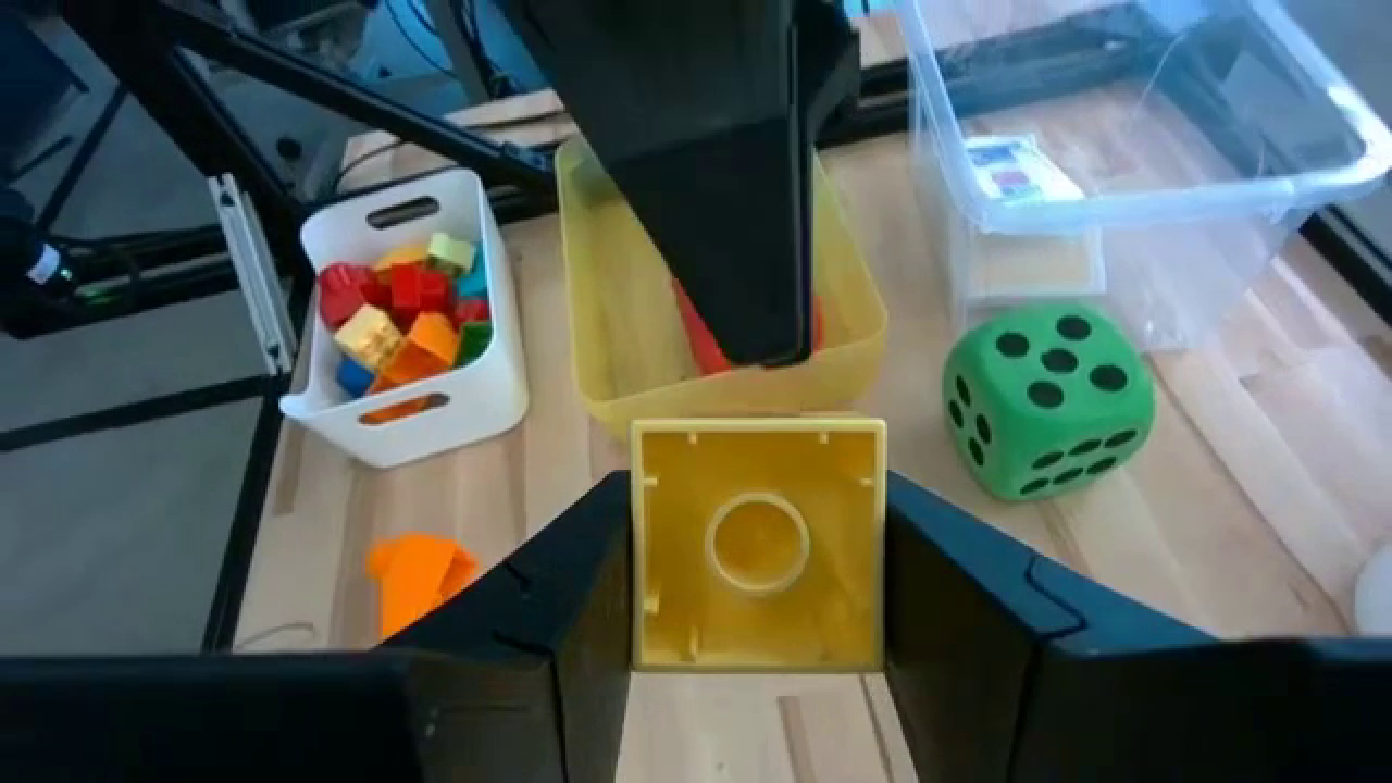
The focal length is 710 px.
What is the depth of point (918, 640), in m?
0.081
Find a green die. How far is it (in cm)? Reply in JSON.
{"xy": [1047, 379], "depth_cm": 35.0}
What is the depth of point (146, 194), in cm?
233.9
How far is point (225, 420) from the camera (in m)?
1.676
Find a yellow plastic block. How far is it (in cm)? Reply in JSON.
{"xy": [755, 488], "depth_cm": 8.8}
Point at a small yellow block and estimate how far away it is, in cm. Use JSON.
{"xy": [451, 251], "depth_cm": 52.6}
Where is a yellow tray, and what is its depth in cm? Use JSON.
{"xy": [625, 346], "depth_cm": 50.7}
